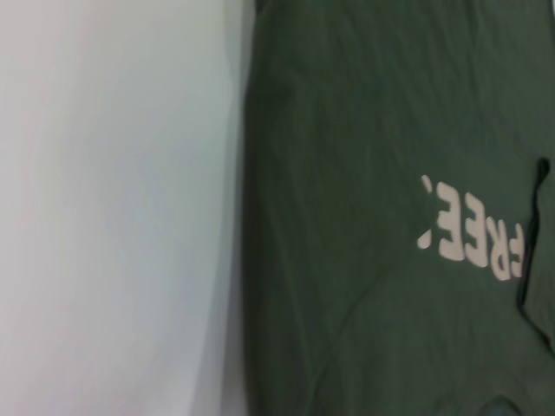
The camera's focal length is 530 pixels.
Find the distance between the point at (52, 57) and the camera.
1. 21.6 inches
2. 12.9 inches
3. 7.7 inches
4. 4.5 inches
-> 3
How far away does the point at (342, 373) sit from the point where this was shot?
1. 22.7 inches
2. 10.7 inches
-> 2
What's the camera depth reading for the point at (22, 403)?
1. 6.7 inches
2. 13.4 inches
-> 1
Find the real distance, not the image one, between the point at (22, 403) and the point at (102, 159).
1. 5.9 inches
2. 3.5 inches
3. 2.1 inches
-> 2
